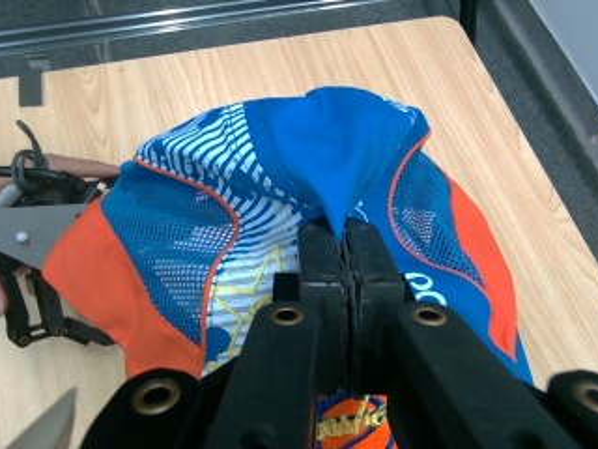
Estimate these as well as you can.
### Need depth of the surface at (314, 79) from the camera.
47.2 cm.

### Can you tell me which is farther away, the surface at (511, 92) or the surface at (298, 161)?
The surface at (511, 92).

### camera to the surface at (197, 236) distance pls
13.7 cm.

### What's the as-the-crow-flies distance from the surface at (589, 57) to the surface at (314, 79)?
123.9 cm.

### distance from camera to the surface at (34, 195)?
25.9 cm.

